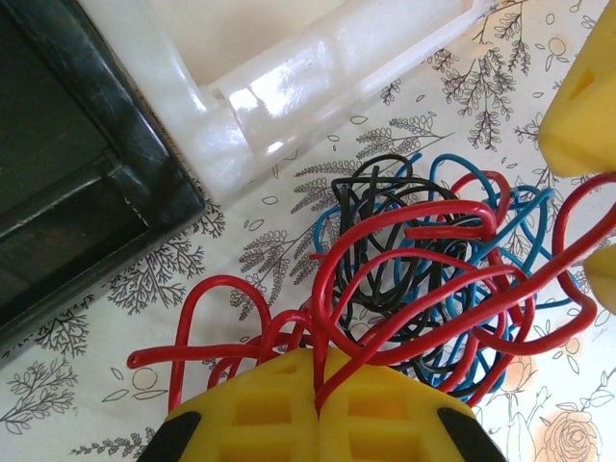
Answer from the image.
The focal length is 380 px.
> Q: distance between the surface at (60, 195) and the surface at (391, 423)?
3.2 in
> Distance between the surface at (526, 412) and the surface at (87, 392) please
6.2 in
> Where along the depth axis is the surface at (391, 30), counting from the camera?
4.3 in
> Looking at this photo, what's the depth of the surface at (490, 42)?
6.5 in
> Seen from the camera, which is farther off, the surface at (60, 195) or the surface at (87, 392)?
the surface at (87, 392)
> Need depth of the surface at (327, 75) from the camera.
4.1 in
